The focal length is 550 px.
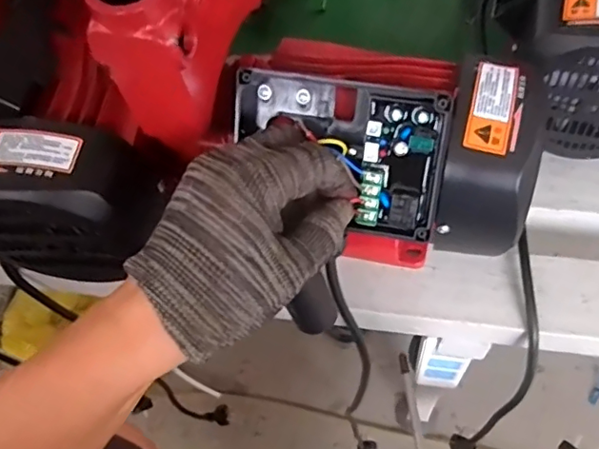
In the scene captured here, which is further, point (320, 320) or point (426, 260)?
point (426, 260)

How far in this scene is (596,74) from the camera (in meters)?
0.36

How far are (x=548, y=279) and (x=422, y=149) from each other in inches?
6.25

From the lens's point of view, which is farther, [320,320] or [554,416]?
[554,416]

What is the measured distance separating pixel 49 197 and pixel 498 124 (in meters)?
0.26

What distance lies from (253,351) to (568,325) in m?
0.81

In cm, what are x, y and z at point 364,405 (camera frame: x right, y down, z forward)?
(12.6, 35.1, 103.3)

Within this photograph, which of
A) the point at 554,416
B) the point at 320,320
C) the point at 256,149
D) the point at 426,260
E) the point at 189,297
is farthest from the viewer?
the point at 554,416

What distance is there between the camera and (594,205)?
410 mm

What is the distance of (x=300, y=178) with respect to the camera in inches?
11.27

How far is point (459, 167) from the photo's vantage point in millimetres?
314

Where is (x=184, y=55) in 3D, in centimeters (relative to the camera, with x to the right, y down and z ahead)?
(-5.5, -8.2, 28.5)

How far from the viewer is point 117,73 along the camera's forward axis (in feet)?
0.97

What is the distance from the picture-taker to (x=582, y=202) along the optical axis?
1.357ft

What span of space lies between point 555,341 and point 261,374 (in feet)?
2.65

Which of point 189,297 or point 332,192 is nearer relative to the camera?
point 189,297

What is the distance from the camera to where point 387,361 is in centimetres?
103.5

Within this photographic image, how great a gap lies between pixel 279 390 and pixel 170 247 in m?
0.89

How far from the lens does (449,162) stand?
0.32m

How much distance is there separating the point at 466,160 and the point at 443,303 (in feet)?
0.40

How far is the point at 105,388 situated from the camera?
0.860 feet

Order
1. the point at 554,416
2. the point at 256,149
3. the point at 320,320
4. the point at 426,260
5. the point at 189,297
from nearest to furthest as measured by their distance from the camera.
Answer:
the point at 189,297 → the point at 256,149 → the point at 320,320 → the point at 426,260 → the point at 554,416

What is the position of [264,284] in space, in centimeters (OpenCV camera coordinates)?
(-1.7, 3.0, 27.6)
